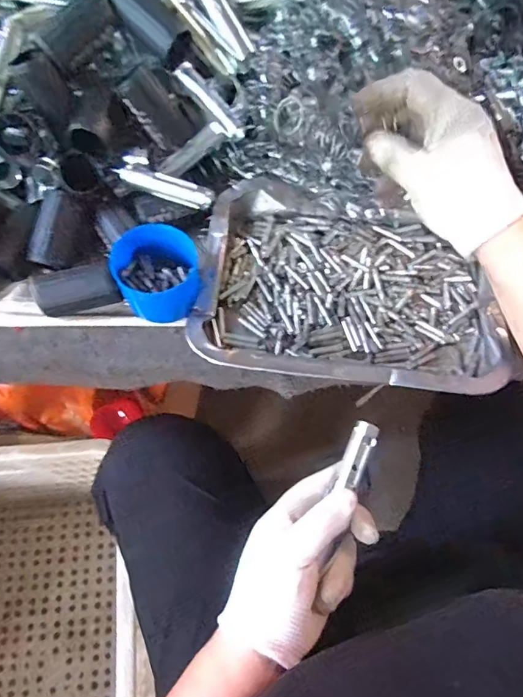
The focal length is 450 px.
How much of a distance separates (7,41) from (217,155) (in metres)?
0.182

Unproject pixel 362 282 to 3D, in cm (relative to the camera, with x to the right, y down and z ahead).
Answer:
(9.0, -5.7, 39.8)

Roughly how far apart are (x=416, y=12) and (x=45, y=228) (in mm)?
373

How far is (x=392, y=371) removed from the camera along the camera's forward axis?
1.096 feet

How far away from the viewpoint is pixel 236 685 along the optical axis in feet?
0.840

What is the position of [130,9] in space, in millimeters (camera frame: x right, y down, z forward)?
(-103, -268, 400)

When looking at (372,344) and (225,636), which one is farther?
(372,344)

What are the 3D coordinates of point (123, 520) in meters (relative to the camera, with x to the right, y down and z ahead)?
(-0.148, 0.188, 0.480)

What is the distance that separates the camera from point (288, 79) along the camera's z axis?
0.453 meters

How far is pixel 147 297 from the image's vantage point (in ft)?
1.234

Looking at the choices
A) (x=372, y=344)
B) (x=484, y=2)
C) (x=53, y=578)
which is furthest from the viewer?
(x=53, y=578)

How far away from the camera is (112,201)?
41.6 cm

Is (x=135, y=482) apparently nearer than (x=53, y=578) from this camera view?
Yes

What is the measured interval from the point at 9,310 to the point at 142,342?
0.117 m

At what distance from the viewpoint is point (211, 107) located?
412mm

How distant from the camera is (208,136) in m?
0.422

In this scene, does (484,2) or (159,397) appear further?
(159,397)

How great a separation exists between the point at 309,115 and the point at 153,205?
0.169 metres

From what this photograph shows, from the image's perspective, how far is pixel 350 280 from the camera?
0.398 m

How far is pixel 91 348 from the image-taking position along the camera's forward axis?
1.294 ft

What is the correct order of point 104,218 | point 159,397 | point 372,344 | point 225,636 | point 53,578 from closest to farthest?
point 225,636
point 372,344
point 104,218
point 159,397
point 53,578

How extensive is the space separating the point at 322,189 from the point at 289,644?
0.369 m

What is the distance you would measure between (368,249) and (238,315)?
0.132 m
